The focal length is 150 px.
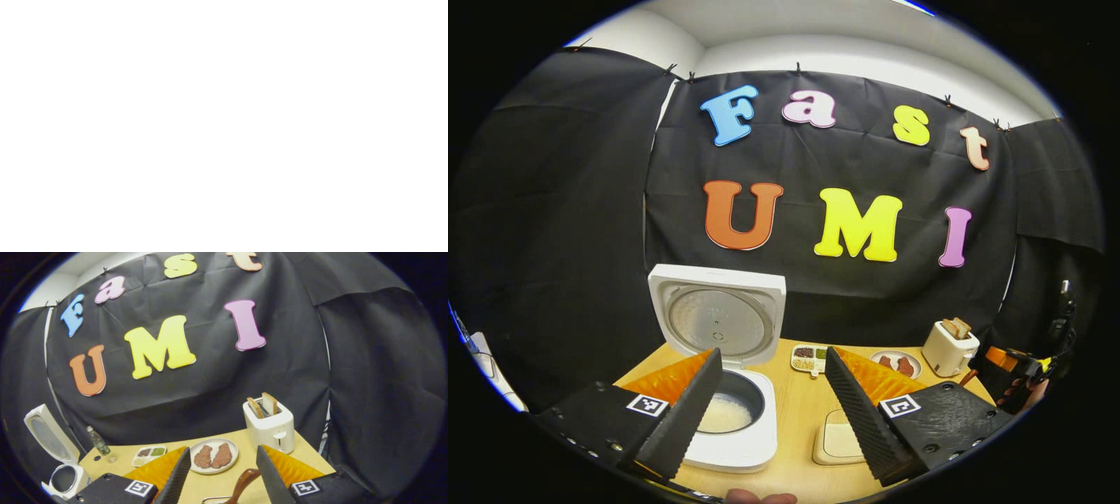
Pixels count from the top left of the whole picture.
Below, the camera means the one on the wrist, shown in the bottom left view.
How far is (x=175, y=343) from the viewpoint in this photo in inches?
29.13

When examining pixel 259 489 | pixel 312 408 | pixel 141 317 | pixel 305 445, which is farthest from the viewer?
pixel 312 408

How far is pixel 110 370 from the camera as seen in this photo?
67.6 cm

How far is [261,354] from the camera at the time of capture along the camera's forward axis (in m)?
0.774

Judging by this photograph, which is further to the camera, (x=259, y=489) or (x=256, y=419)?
(x=256, y=419)

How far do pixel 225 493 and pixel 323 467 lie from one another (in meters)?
0.289

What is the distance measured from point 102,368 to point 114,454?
1.787 ft

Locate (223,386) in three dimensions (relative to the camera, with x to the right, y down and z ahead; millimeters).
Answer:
(-3, 47, 764)

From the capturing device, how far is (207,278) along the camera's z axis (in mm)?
722

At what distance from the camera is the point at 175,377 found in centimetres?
74.4

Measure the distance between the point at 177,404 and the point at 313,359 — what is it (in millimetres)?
813

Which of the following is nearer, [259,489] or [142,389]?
[259,489]

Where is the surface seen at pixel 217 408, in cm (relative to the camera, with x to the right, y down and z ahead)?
(-3.7, 17.7, 77.0)

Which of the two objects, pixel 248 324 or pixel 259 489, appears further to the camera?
pixel 248 324

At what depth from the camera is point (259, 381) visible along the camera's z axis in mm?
784

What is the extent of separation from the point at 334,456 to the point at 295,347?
2.996ft

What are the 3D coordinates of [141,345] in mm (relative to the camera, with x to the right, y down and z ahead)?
(-443, -211, 714)

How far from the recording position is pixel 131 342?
27.61 inches

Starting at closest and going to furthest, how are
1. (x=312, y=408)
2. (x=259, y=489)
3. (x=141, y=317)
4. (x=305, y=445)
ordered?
(x=259, y=489)
(x=305, y=445)
(x=141, y=317)
(x=312, y=408)

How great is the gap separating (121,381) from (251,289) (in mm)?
940

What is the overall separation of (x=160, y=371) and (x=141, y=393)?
173mm

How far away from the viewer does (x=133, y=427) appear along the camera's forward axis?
0.712 meters

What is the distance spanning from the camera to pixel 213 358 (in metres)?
0.746
